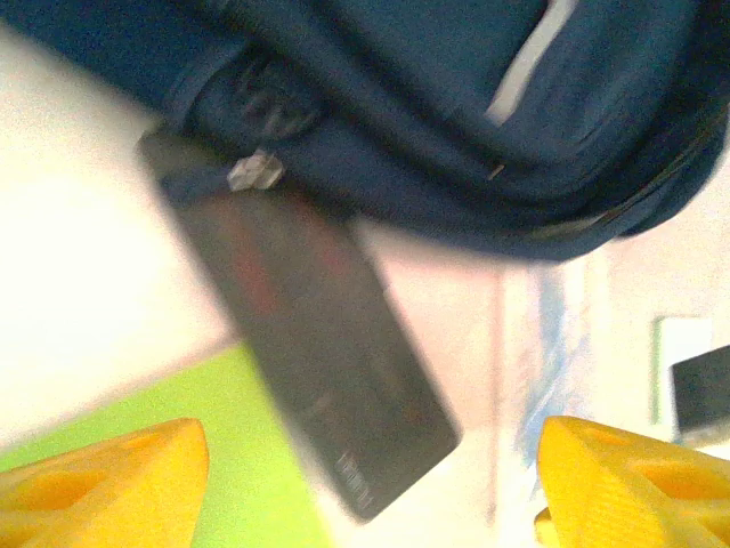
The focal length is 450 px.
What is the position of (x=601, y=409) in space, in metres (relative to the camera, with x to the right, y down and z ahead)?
(0.159, 0.092, 0.300)

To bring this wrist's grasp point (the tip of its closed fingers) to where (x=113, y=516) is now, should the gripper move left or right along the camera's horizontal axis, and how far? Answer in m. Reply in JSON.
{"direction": "left", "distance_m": 0.037}

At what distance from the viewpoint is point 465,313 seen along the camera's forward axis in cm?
25.9

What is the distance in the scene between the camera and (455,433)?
228mm

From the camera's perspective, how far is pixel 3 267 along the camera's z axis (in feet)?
0.574

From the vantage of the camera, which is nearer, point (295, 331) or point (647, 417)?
point (295, 331)

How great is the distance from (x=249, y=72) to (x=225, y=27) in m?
0.017

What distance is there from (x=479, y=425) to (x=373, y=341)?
98mm

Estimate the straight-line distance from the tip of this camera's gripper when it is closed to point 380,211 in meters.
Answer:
0.119

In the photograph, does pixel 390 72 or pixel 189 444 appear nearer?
pixel 189 444

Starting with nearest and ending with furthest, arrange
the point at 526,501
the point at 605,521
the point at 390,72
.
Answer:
the point at 605,521, the point at 390,72, the point at 526,501

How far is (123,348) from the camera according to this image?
191mm

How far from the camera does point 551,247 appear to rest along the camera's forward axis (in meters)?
0.223

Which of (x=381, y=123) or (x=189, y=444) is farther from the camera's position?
(x=381, y=123)

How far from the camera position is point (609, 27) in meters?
0.215

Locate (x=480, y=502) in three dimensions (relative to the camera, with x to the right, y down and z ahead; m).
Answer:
(0.067, 0.134, 0.260)

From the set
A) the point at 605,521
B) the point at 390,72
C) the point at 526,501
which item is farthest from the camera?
the point at 526,501

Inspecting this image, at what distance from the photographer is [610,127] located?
219mm

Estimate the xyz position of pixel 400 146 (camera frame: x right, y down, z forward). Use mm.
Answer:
(15, -53, 187)

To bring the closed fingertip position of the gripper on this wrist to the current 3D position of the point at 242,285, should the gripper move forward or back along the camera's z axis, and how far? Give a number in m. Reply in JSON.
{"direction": "forward", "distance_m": 0.100}

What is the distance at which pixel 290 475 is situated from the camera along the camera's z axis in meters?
0.215

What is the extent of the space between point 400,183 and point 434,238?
0.095 ft

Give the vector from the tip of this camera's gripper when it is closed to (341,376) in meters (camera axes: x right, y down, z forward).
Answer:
(-0.013, 0.012, 0.111)

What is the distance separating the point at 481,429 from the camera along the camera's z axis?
261 millimetres

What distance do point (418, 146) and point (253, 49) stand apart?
0.073 metres

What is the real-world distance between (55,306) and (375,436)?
0.149 m

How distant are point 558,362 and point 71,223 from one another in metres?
0.276
